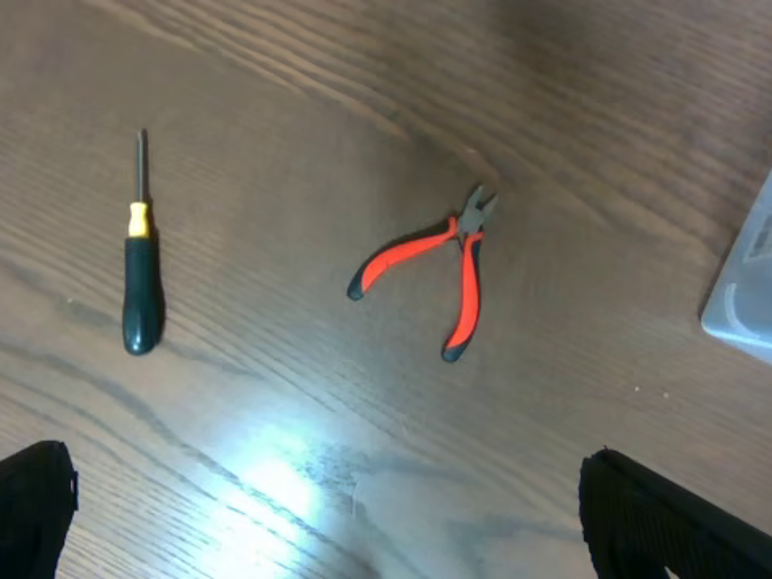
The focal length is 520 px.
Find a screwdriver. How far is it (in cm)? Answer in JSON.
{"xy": [143, 290], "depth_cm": 33.8}
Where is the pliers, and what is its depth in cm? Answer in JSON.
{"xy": [462, 225], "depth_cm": 32.9}
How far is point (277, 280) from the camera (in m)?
0.345
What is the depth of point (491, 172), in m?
0.334
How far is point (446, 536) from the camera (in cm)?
32.9
